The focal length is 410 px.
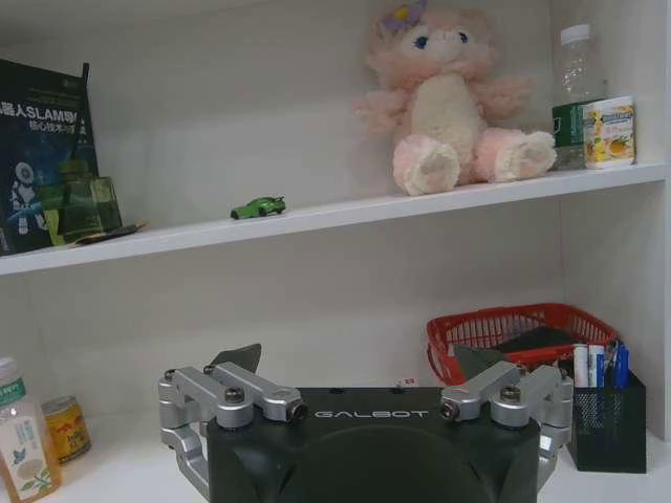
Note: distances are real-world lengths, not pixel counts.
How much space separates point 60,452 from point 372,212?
625mm

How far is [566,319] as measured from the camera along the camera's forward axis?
2.274 ft

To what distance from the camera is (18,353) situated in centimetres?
71.7

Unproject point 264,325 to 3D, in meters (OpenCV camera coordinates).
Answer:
(-0.132, 0.125, 0.752)

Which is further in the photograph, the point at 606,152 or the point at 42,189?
the point at 42,189

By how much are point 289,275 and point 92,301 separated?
371 mm

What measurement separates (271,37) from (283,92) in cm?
8.7

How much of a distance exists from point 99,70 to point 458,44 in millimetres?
571

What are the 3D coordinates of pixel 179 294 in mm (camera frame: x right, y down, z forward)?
(-286, 69, 747)

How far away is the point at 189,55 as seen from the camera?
0.666 m

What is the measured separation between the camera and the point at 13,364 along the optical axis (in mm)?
574

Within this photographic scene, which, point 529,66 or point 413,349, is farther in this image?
point 413,349

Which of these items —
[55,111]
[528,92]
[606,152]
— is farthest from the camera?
[55,111]

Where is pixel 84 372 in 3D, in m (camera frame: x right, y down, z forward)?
(-0.485, 0.222, 0.784)

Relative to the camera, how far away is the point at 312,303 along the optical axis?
2.433 feet

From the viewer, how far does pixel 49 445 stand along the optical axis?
23.55 inches

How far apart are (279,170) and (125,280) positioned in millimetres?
347

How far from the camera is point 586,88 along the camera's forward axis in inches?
20.67

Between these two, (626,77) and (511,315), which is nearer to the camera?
(626,77)

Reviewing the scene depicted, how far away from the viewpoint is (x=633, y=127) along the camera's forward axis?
0.489m

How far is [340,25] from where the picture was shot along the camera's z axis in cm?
65.0

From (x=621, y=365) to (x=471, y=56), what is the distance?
443 millimetres

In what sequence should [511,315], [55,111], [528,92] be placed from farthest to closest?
[511,315], [55,111], [528,92]
